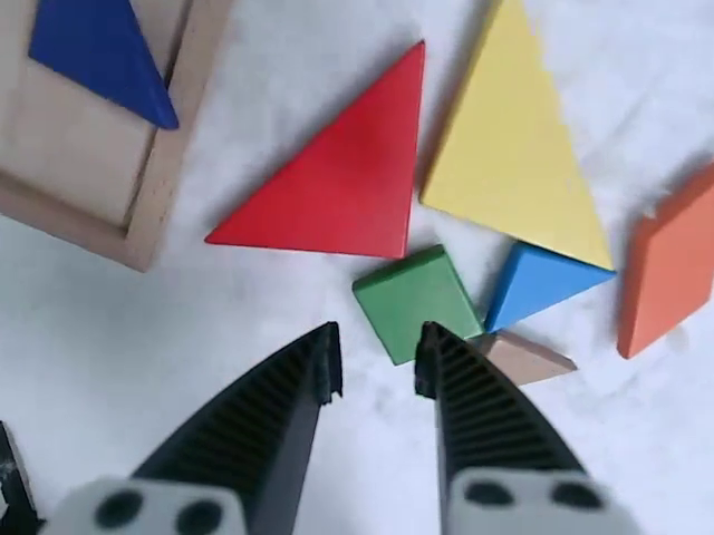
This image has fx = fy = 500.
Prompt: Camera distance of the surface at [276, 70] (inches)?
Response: 6.0 in

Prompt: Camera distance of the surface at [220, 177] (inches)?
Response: 6.5 in

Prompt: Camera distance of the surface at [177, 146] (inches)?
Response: 6.1 in

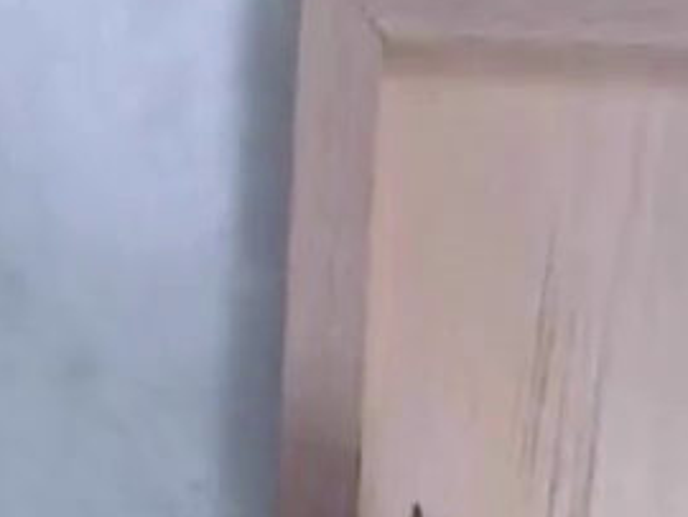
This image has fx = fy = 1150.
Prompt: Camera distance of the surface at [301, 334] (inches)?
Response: 5.1 in

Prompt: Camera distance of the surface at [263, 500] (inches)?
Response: 5.2 in

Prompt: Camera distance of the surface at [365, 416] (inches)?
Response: 5.2 in

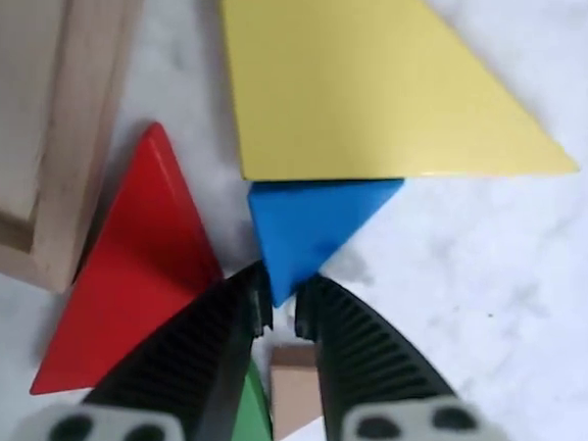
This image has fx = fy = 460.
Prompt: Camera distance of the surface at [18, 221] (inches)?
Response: 4.5 in

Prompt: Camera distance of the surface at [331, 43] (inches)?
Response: 3.3 in

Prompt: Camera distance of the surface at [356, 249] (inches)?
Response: 4.6 in

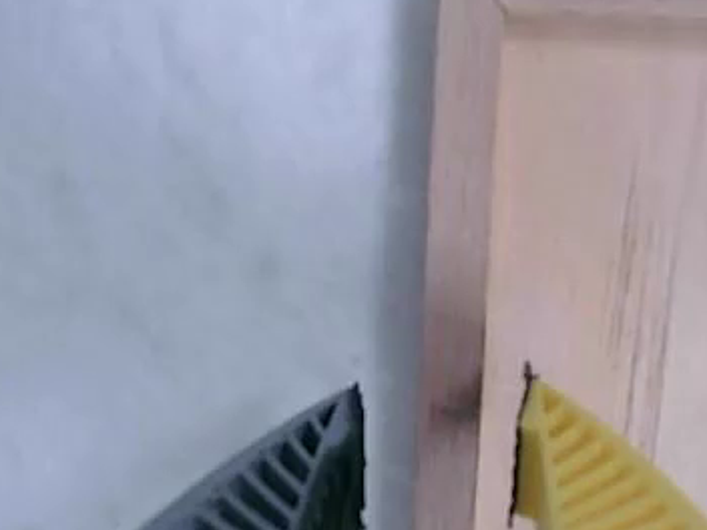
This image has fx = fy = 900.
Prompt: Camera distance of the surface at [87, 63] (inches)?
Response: 5.4 in

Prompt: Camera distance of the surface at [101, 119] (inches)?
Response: 5.4 in

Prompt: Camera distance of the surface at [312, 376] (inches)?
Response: 5.5 in

